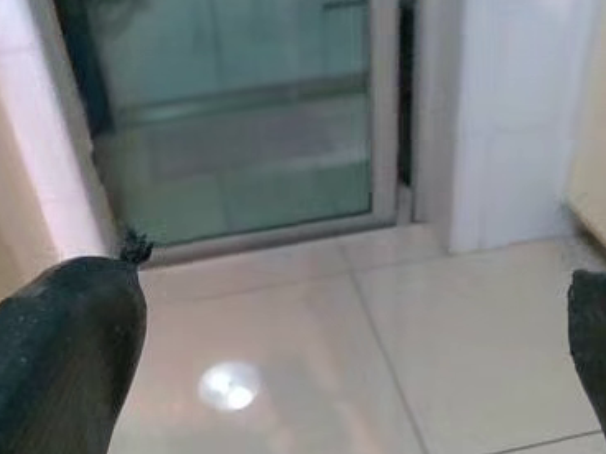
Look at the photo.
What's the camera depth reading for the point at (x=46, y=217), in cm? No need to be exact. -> About 114 cm.
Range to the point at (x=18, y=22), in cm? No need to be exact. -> About 97 cm.
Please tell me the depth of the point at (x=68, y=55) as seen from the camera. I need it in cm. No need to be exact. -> About 117 cm.
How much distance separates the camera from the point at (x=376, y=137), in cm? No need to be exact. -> About 132 cm.
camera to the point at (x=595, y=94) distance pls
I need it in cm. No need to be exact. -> About 115 cm.
